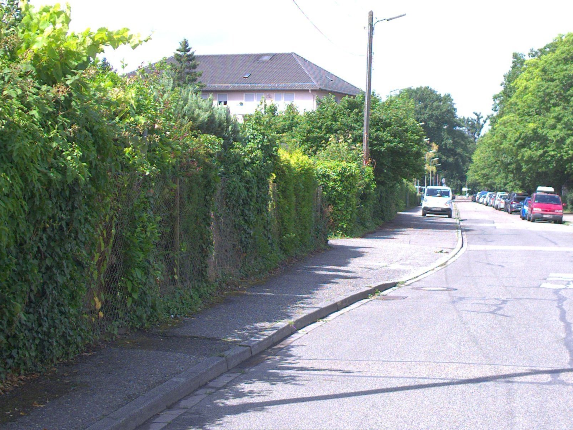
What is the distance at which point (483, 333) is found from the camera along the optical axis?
46.0 feet

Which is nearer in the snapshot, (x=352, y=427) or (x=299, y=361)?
(x=352, y=427)

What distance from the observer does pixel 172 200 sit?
1311cm

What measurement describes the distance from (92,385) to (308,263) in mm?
15559

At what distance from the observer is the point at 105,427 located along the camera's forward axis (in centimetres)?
761

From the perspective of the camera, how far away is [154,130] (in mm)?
11221

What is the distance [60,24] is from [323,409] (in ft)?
11.4

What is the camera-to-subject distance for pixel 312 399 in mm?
9362

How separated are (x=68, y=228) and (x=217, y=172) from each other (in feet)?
20.5

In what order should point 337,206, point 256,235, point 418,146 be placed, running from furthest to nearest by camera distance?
point 418,146
point 337,206
point 256,235

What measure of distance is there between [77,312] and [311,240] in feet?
54.5

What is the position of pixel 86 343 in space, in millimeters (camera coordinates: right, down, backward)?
(-1626, 1034, -9970)

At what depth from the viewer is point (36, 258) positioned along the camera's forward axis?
8714 mm

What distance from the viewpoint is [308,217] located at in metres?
25.9

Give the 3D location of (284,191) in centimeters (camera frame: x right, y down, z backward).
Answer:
(-3, -45, -2314)

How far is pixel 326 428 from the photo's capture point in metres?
8.23

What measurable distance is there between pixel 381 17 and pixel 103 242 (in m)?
34.4

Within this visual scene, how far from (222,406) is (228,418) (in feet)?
1.66

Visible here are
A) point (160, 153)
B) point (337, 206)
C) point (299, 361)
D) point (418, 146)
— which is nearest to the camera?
point (299, 361)

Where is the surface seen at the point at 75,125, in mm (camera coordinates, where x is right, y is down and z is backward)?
(-1533, -642, -8924)

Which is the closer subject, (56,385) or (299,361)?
(56,385)

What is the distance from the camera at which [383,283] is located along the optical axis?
66.6ft
